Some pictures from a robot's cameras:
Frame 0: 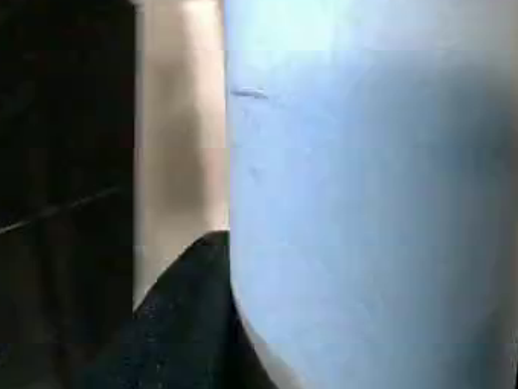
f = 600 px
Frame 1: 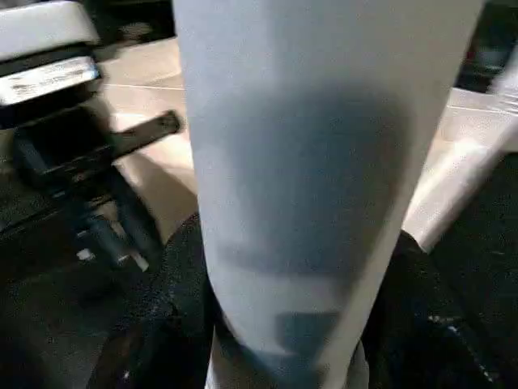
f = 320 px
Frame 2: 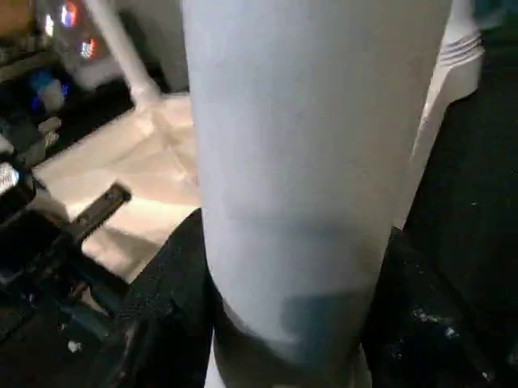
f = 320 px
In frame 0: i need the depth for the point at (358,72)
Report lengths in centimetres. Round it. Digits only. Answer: 7
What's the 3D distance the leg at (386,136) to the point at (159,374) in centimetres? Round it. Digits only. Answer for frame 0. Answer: 4
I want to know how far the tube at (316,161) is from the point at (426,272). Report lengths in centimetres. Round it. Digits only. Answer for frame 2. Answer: 4
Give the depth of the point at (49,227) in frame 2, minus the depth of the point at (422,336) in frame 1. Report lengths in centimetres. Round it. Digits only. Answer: 14
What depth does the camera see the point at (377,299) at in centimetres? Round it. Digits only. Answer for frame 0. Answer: 7
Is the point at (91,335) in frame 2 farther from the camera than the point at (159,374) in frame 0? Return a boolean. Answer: true
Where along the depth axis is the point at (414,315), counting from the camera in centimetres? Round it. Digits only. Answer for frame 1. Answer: 7
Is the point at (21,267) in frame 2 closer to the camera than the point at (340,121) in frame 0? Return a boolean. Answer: false
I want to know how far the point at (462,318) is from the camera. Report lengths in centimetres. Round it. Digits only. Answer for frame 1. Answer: 6
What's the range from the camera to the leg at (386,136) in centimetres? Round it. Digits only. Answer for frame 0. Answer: 7
